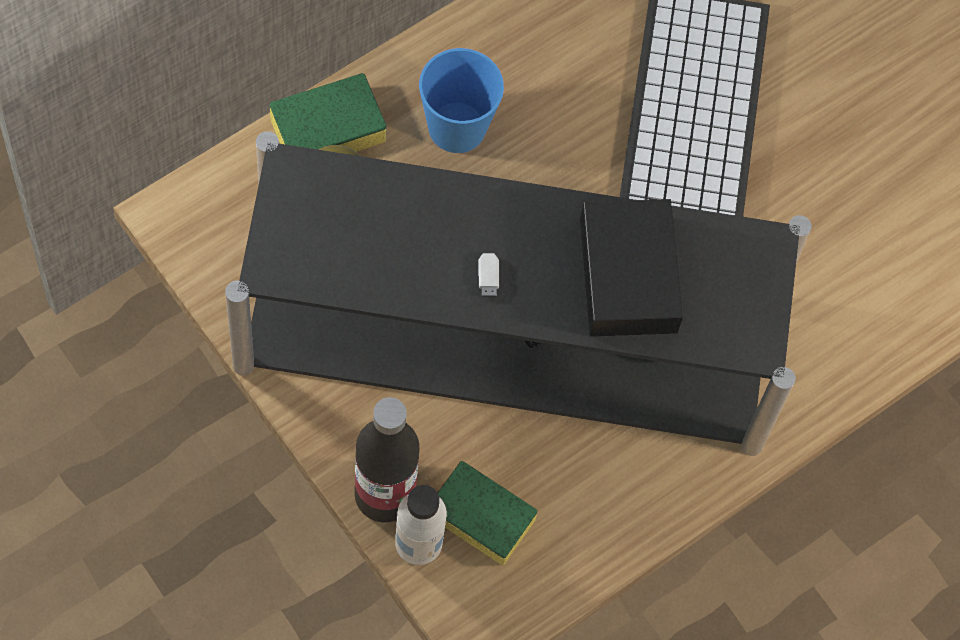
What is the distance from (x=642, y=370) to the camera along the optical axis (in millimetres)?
2524

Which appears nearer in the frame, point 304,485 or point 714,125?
point 714,125

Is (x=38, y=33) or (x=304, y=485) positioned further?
(x=304, y=485)

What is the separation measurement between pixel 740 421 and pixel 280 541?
892 millimetres

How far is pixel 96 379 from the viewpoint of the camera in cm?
328.1

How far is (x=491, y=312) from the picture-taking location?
2342mm

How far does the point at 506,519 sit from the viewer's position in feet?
7.99

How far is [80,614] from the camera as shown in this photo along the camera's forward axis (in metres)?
3.16

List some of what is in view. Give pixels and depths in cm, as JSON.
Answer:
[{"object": "cup", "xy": [460, 97], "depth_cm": 262.5}, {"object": "plug", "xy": [489, 274], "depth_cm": 234.7}]

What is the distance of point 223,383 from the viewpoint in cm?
328.9

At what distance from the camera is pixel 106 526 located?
320.5 cm

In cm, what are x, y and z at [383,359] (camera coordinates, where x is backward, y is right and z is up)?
(-251.3, -9.7, -4.0)

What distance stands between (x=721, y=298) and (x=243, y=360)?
480mm

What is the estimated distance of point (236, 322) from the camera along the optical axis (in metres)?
2.38

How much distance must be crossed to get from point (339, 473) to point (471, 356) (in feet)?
0.59

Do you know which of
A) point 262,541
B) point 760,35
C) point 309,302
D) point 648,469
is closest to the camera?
point 309,302

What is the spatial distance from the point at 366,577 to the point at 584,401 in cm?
77.6

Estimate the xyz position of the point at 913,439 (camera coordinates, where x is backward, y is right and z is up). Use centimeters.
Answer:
(-331.3, 57.7, -15.9)
